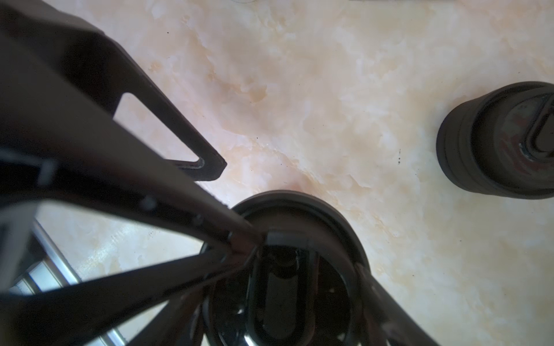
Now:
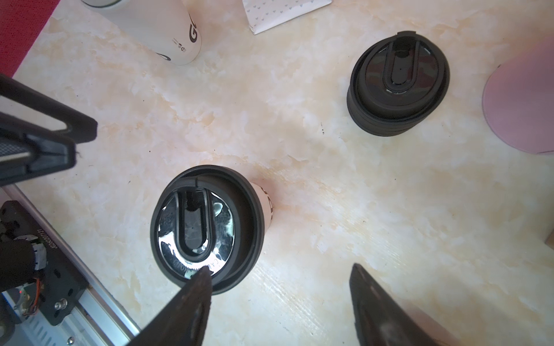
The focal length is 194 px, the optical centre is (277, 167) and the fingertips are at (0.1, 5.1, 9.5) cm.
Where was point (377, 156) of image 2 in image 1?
[450, 210]
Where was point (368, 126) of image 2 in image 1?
[462, 177]
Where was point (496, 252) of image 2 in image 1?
[532, 341]
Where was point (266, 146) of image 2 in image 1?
[325, 156]
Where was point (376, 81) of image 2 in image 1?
[513, 136]
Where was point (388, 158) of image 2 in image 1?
[461, 215]
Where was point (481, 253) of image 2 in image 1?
[518, 338]
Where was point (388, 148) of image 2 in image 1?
[464, 204]
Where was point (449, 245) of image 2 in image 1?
[491, 323]
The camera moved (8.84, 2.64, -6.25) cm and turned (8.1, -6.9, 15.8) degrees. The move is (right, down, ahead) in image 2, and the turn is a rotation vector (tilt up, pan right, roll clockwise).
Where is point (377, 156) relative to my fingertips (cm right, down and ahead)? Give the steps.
Same point in image 1: (450, 210)
Lens distortion: small
Without the rotation = (450, 210) rotated by (-8.1, 6.9, -15.8) degrees = (513, 186)
Shift in x = 513 - 377 = 136 px
Pixels from centre = 513 - 277 = 236 px
Depth = (focal length * move right - pixels from centre * move ahead) / shift = (194 * 8.84 - 236 * (-6.25)) / 136 = (1714.96 - (-1475)) / 136 = 3189.96 / 136 = 23.5 cm
Right of the camera = (x - centre x) * depth / focal length = (377 - 277) * 23.5 / 194 = 12.1 cm
Down from the camera = (y - centre y) * depth / focal length = (156 - 167) * 23.5 / 194 = -1.3 cm
From the fingertips = (right, down, depth) - fingertips = (12.1, -1.3, 23.5) - (0.1, 5.1, 9.5) = (12.0, -6.4, 14.0) cm
Between the fingers? no
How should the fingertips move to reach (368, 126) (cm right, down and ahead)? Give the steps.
Same point in image 1: (462, 177)
Lens distortion: small
Without the rotation = (462, 177) rotated by (-8.1, 6.9, -15.8) degrees = (511, 146)
Shift in x = 511 - 368 = 143 px
Pixels from centre = 511 - 277 = 234 px
Depth = (focal length * move right - pixels from centre * move ahead) / shift = (194 * 8.84 - 234 * (-6.25)) / 143 = (1714.96 - (-1462.5)) / 143 = 3177.46 / 143 = 22.2 cm
Right of the camera ~ 10.4 cm
Down from the camera ~ -4.3 cm
From the fingertips = (right, down, depth) - fingertips = (10.4, -4.3, 22.2) - (0.1, 5.1, 9.5) = (10.3, -9.4, 12.7) cm
Between the fingers? no
